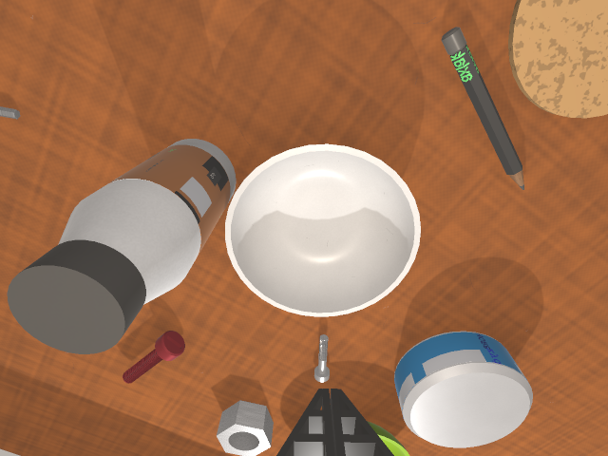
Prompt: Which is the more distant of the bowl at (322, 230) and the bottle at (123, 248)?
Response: bowl

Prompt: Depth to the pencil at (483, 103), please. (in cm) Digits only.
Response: 16.3

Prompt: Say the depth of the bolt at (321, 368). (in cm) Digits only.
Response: 24.5

